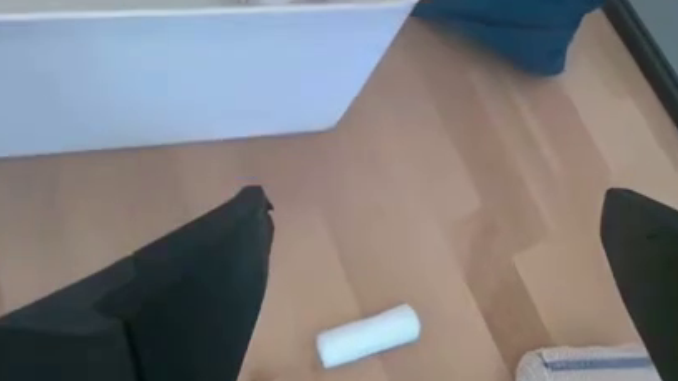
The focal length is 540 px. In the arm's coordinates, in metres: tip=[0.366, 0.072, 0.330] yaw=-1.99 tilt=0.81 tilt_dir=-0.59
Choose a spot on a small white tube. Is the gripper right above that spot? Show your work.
Small white tube: pixel (368, 333)
Where the gripper would land: (319, 331)
Gap right in the picture ~ 0.036 m
Gap up in the picture ~ 0.000 m
Picture right, in the arm's axes = (cos(yaw), sin(yaw)) = (cos(-1.99), sin(-1.99)) = (-0.407, -0.913)
Picture up, in the arm's axes = (-sin(yaw), cos(yaw)) = (0.913, -0.407)
Move = gap right * picture right + gap up * picture up = 0.036 * (-0.407, -0.913) + 0.000 * (0.913, -0.407) = (-0.015, -0.033) m
New position = tip + move = (0.366, 0.072) + (-0.015, -0.033) = (0.351, 0.039) m
Distance to move = sqrt((-0.015)**2 + (-0.033)**2) = 0.036 m
Lined up (within 0.02 m)? 0.036 >= 0.02, so no
